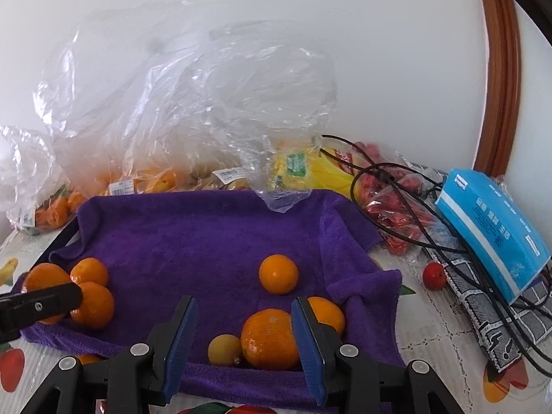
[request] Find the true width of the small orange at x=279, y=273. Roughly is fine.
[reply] 32 mm
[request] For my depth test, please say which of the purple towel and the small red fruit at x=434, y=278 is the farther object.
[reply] the purple towel
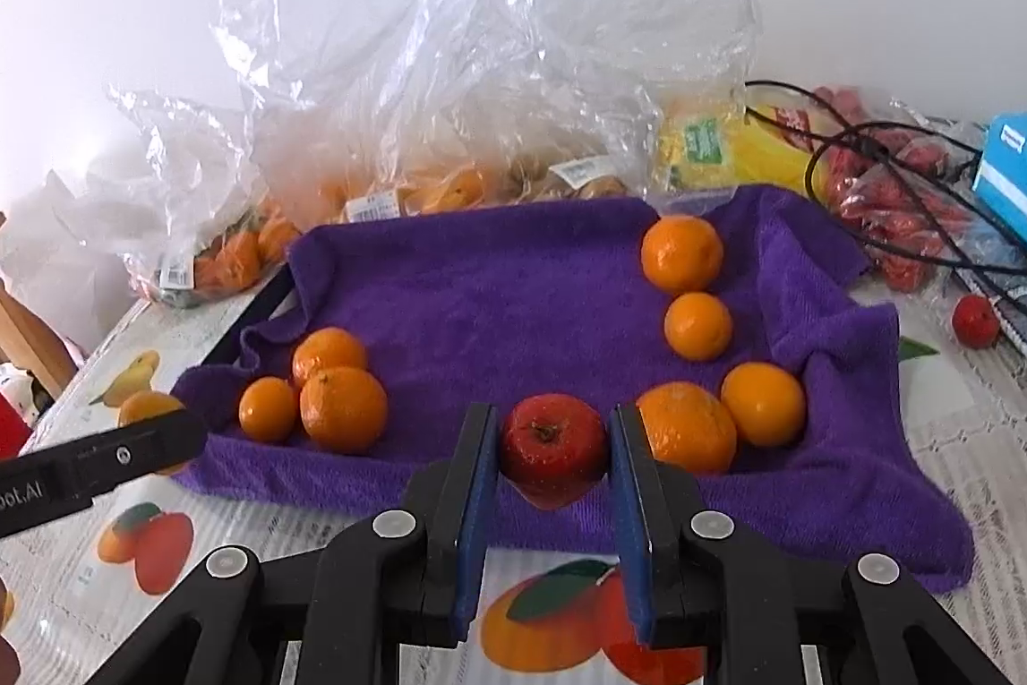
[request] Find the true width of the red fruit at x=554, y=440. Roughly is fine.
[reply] 23 mm
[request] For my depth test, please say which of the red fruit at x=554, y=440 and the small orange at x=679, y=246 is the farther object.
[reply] the small orange
